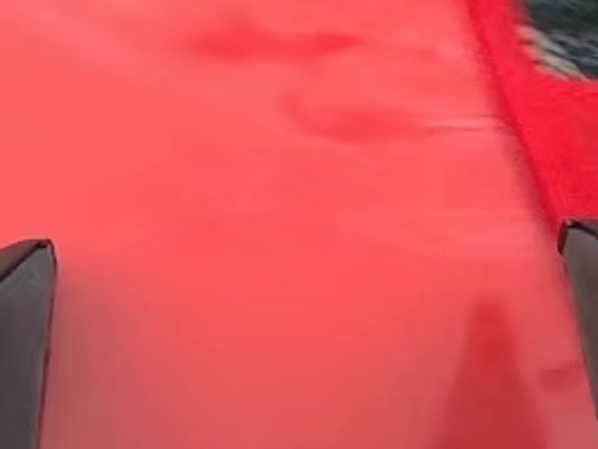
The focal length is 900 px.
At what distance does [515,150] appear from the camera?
0.517 feet

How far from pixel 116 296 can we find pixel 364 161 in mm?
48

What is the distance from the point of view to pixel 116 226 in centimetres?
13.6

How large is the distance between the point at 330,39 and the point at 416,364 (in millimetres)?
65

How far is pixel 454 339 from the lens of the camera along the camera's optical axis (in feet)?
0.445

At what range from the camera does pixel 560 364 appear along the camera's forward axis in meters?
0.136

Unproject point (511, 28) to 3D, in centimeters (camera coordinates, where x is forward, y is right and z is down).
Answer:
(17.4, 4.1, -3.8)

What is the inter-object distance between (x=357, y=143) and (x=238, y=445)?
57mm

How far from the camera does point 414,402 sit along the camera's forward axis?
130 millimetres

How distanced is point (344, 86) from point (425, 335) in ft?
0.161

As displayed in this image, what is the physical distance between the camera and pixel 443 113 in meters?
0.160

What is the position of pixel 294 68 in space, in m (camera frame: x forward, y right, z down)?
(0.160, -0.001, -0.028)

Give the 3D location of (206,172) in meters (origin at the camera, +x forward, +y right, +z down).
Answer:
(0.144, -0.015, -0.008)

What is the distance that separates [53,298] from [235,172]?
1.43 inches

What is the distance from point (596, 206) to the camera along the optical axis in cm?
15.0

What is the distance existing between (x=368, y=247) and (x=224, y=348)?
1.14 inches

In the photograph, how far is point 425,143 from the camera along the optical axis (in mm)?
155

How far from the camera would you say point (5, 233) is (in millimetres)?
131
